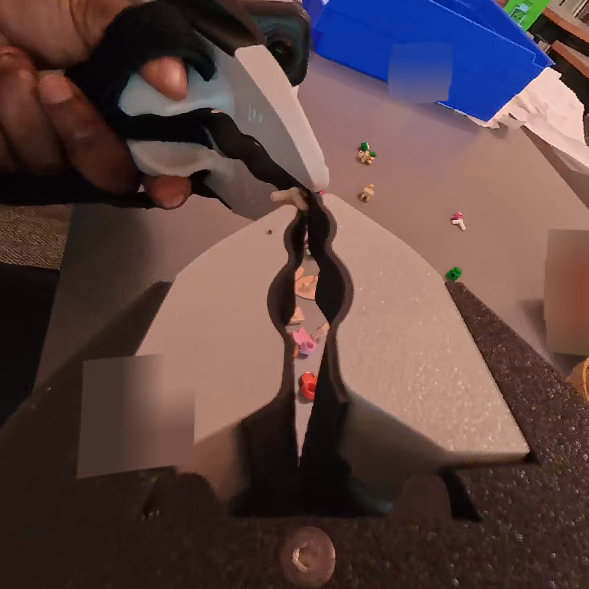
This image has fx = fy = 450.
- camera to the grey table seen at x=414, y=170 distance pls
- I'd estimate 0.407 metres.
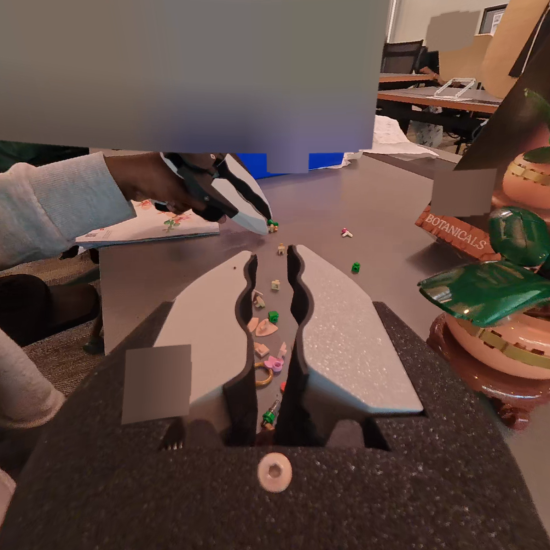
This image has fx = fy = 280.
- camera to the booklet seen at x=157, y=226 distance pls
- I'd estimate 0.386 metres.
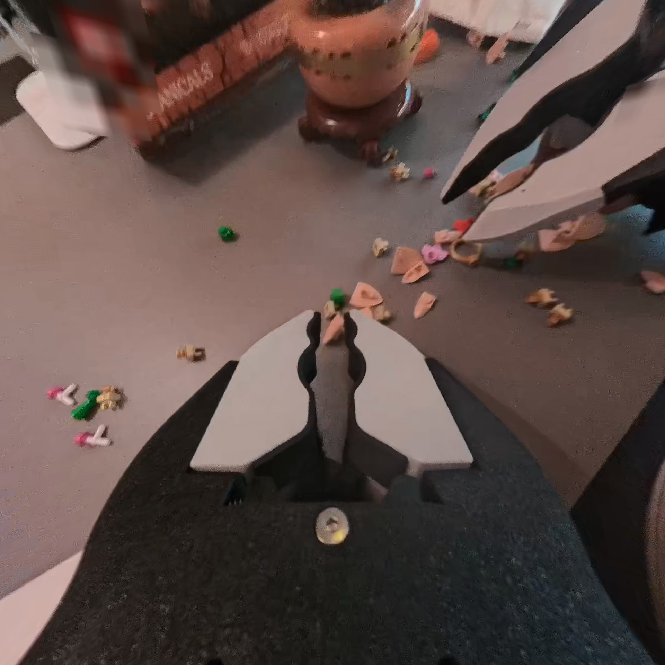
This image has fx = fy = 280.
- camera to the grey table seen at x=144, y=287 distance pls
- I'd estimate 0.197 metres.
